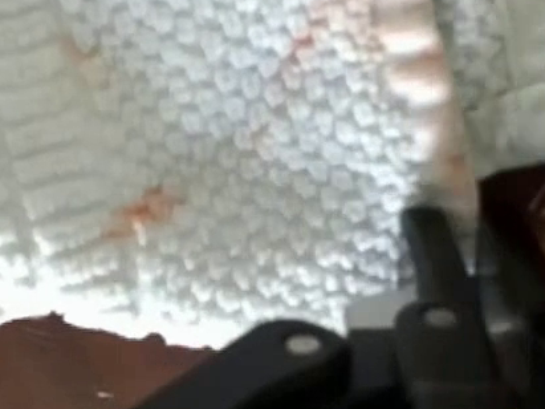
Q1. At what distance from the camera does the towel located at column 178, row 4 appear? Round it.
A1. about 6 inches

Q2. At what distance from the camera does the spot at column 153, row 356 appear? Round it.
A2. about 8 inches

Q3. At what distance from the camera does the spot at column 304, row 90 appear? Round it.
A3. about 6 inches

